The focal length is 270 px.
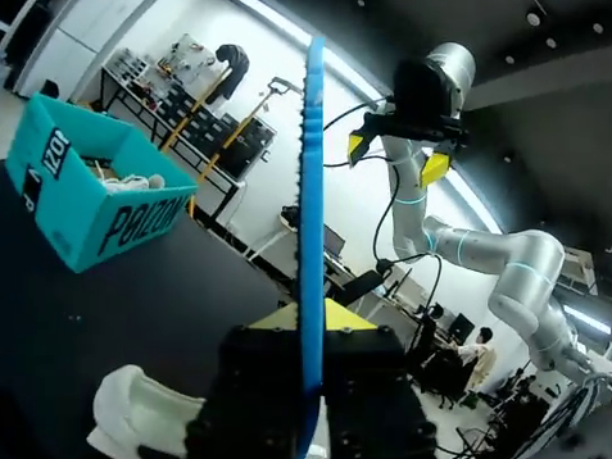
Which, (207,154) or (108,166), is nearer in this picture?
(108,166)

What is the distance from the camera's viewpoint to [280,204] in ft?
10.67

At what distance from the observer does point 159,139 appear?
290.8cm

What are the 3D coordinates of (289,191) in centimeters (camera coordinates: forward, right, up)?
(323.6, -20.1, 45.5)

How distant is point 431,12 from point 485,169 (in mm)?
2265

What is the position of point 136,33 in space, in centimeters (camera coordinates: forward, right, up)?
(219.5, -214.6, 236.5)

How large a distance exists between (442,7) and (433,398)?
496.3 centimetres

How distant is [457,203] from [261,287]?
3.55 metres

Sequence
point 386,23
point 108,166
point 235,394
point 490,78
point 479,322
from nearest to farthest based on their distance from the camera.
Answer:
point 235,394 < point 108,166 < point 490,78 < point 386,23 < point 479,322

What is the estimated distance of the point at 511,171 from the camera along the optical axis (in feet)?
10.40

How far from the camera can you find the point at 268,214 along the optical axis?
10.699 ft

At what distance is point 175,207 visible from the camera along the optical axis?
0.60 meters

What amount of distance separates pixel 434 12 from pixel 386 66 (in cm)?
99.1

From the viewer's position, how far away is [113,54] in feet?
7.02

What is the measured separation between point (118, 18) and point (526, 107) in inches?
192.54

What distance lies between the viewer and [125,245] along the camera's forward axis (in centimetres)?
44.0

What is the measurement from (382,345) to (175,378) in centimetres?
36.4

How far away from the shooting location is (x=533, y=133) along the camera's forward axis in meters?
2.37

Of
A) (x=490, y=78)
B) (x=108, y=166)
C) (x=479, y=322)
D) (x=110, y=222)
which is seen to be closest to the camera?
(x=110, y=222)

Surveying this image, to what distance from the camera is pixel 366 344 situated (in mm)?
75

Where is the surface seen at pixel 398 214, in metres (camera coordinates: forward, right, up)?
(0.668, 0.237, 0.036)

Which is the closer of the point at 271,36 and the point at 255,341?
the point at 255,341

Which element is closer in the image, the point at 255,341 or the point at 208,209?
the point at 255,341
